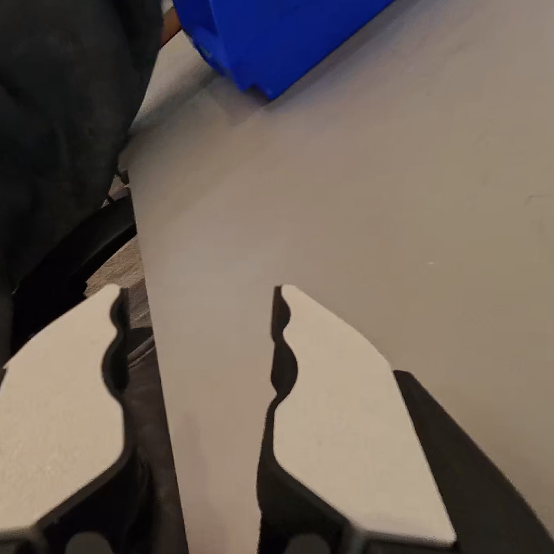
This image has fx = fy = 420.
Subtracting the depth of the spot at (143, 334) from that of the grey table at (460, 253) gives -203 mm.
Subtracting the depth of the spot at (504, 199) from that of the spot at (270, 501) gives -155 mm.
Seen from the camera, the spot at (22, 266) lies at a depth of 434 mm.
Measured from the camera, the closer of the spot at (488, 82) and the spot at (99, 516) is the spot at (99, 516).
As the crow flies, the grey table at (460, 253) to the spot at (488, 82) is 123 mm.
